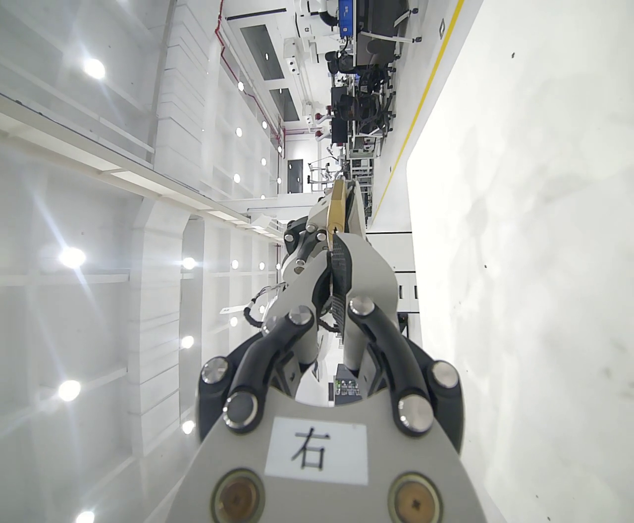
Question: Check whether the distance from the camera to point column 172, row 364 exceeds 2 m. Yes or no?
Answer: yes

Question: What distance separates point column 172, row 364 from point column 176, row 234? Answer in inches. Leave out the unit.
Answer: 79.5

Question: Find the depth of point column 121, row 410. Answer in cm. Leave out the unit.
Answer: 287.6

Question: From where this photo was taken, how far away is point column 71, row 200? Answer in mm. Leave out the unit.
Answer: 2489

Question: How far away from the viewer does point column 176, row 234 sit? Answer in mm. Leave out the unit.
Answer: 3697

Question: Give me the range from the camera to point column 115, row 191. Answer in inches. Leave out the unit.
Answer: 117.7

